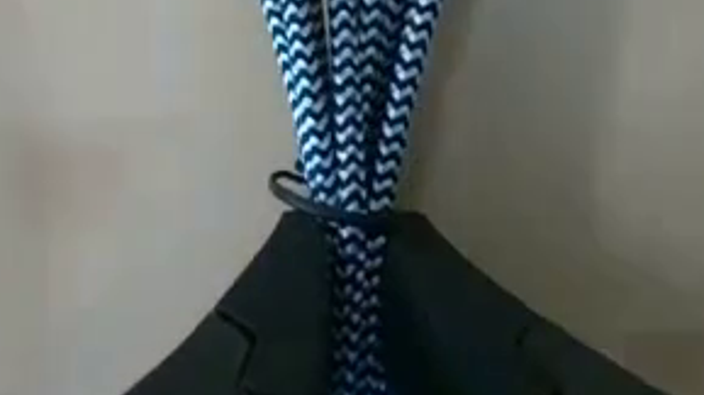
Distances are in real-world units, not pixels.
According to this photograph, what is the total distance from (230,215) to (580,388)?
56mm

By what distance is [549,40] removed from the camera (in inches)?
3.95

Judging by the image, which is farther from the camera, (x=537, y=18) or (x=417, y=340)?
(x=537, y=18)

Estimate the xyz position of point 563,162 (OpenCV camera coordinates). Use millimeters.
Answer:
(26, -5, 100)

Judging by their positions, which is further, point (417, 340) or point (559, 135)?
point (559, 135)

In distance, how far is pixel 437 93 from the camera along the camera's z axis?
103mm

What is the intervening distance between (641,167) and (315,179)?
0.04 meters

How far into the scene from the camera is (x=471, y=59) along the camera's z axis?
10.2cm

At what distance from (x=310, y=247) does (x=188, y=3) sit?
0.04m

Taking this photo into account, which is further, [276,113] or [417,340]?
[276,113]

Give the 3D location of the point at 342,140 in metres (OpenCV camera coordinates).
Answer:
(-0.001, -0.007, 0.096)

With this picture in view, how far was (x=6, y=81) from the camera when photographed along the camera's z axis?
116 mm

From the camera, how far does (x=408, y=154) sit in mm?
104

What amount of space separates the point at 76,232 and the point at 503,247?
0.06 metres

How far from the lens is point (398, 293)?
0.08 m

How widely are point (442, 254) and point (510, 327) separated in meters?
0.02

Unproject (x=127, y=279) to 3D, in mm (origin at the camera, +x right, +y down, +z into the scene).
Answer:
(-32, 11, 111)

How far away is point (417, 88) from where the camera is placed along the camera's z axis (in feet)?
0.32

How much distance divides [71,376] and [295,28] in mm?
59

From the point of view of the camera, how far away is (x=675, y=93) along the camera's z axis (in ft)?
0.32

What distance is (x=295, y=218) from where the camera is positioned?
10.3cm
